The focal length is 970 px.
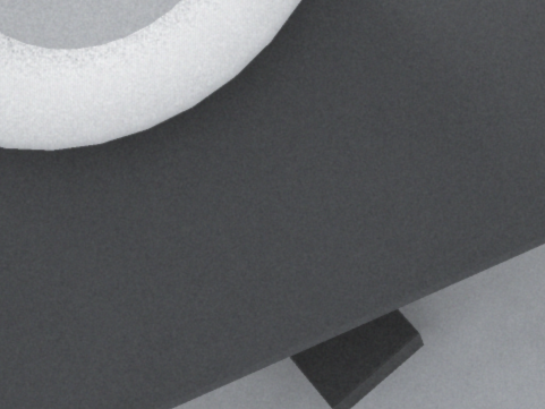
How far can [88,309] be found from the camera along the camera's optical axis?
30.8 centimetres

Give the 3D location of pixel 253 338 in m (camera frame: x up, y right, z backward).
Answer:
(-0.041, -0.006, -0.295)

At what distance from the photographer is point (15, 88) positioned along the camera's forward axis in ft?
1.059

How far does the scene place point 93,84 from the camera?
31.8cm

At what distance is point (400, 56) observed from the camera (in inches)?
12.22

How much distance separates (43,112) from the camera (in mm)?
316

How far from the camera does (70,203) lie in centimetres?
32.0

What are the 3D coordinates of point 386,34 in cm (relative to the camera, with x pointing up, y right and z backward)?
(5.5, 3.7, -31.3)

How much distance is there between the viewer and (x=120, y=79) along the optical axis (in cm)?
31.6

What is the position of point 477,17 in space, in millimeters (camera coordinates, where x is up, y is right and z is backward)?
(59, 65, -309)

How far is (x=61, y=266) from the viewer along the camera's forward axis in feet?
1.030

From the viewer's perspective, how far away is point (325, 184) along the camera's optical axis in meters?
0.304
